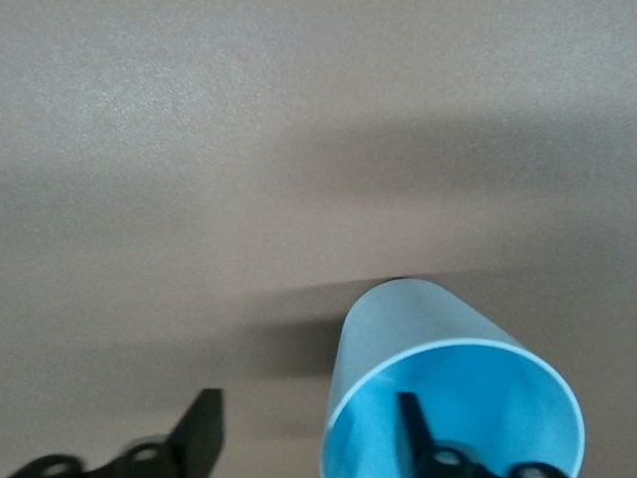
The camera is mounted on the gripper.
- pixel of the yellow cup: can't see any yellow cup
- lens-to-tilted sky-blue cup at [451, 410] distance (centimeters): 18.7
